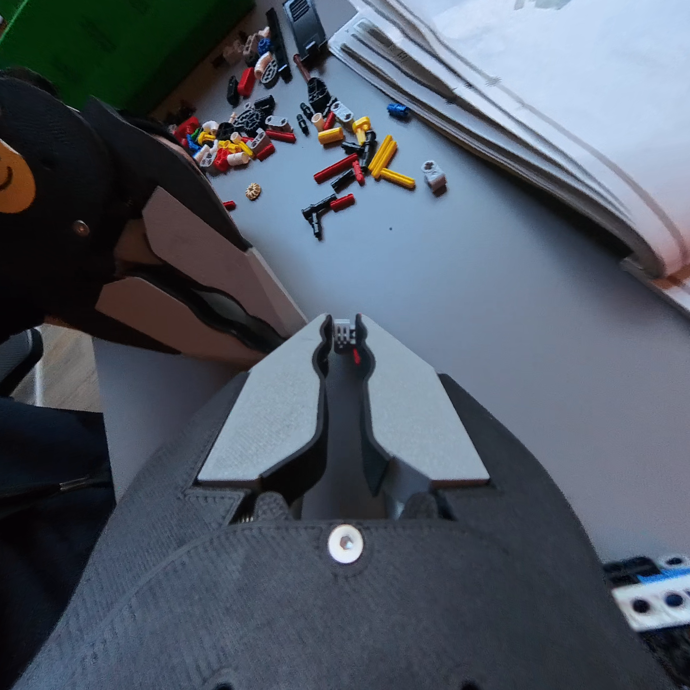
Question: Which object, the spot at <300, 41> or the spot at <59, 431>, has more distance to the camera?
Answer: the spot at <59, 431>

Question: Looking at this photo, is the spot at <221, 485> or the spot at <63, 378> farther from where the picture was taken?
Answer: the spot at <63, 378>

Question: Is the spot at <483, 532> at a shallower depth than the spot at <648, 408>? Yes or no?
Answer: yes

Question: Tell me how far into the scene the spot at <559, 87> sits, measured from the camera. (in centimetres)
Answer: 12.1 cm

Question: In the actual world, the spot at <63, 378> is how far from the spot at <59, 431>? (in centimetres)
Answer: 191.2 cm

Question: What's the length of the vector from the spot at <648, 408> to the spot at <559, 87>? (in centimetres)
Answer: 13.3 cm

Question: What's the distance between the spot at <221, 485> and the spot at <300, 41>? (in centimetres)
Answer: 32.4 cm

